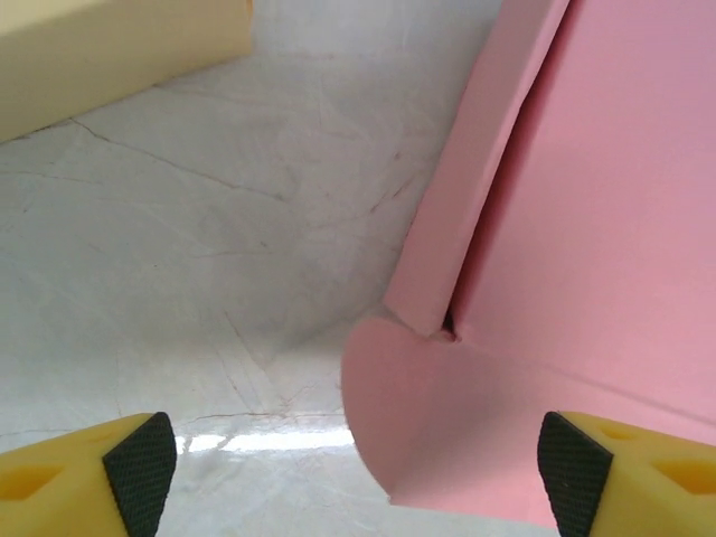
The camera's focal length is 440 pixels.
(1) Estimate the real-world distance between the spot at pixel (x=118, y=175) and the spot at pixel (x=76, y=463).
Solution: 3.2 inches.
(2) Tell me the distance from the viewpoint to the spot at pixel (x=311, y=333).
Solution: 5.4 inches.
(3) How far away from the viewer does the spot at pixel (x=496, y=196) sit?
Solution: 4.1 inches.
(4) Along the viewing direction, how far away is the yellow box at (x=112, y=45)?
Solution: 3.7 inches.
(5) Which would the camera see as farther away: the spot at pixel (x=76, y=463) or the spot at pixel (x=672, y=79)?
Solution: The spot at pixel (x=672, y=79).
